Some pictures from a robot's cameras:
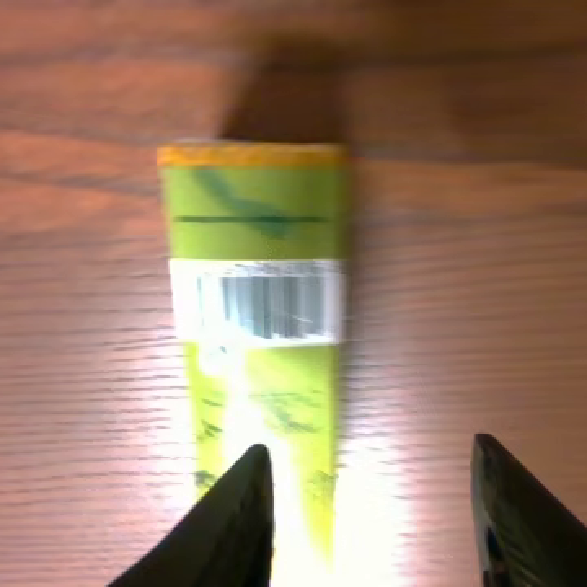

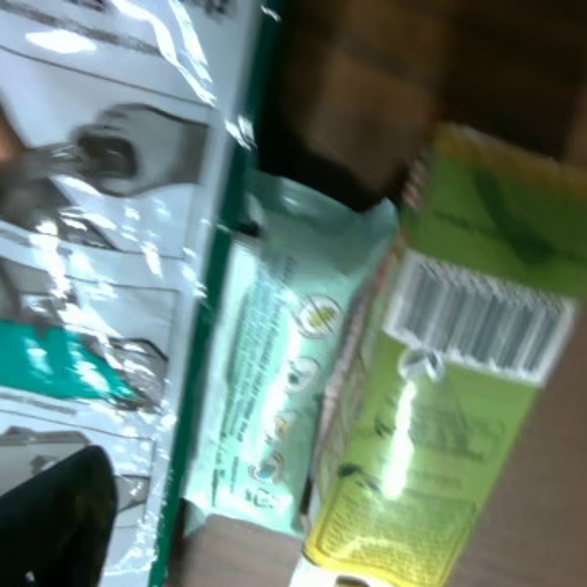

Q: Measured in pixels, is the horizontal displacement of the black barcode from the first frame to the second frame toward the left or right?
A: Right.
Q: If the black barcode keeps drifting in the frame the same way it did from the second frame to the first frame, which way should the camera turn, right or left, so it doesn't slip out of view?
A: Left.
